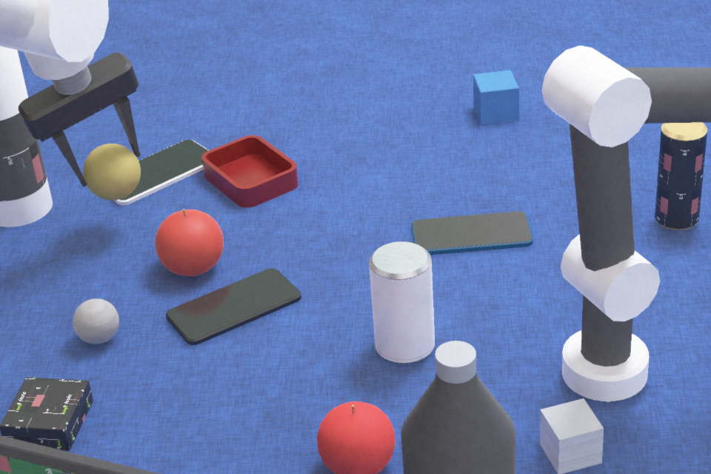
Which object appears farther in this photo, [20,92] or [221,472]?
[20,92]

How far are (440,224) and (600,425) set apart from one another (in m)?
0.44

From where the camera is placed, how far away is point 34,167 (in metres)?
1.72

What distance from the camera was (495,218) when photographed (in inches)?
65.58

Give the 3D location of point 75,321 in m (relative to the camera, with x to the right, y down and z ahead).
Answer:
(-0.314, 0.094, 1.504)

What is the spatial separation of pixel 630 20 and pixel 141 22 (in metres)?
0.79

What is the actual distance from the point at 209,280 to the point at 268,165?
258 millimetres

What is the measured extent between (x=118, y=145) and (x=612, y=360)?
666 millimetres

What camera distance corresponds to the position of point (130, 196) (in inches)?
69.47

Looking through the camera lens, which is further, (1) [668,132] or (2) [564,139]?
(2) [564,139]

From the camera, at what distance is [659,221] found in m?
1.64

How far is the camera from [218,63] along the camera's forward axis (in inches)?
81.94

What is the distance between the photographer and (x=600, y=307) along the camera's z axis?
4.339ft

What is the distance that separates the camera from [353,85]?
6.538 feet

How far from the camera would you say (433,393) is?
3.284 feet

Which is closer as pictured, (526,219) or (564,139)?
(526,219)

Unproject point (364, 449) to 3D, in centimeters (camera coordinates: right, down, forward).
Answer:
(0.9, 20.3, 128.1)
